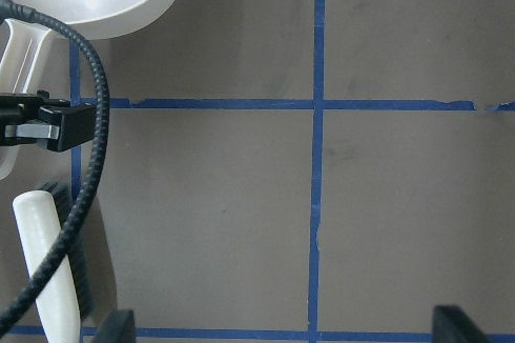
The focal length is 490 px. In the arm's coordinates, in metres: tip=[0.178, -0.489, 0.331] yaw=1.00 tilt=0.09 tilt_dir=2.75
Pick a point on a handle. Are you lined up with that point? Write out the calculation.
Handle: at (36, 215)
Spot straight below the gripper: (265, 195)
Gap right in the image ≈ -0.209 m
Gap up in the image ≈ -0.006 m
Image right, in the arm's axes = (cos(yaw), sin(yaw)) = (cos(1.00), sin(1.00)) = (0.540, 0.841)
Image up, in the arm's axes = (-sin(yaw), cos(yaw)) = (-0.841, 0.540)
Move = gap right × image right + gap up × image up = -0.209 × (0.540, 0.841) + (-0.006) × (-0.841, 0.540) = (-0.108, -0.179) m
New position = tip + move = (0.178, -0.489) + (-0.108, -0.179) = (0.070, -0.668) m
Distance to move = √((-0.108)² + (-0.179)²) = 0.209 m
Lined up (within 0.02 m)? 0.209 ≥ 0.02, so no
